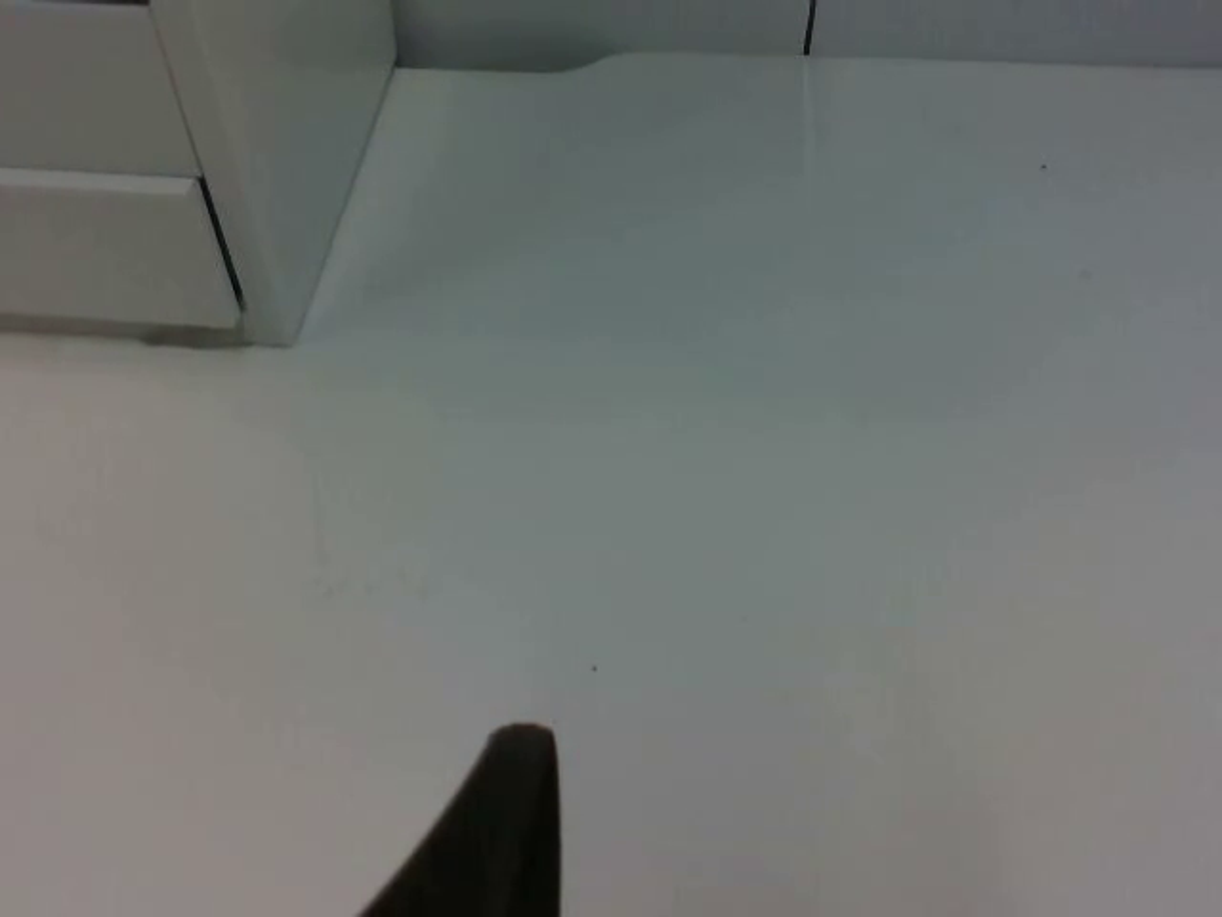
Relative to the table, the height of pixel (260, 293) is 4cm.
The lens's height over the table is 38cm.
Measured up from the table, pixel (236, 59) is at 14cm.
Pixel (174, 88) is 14cm above the table.
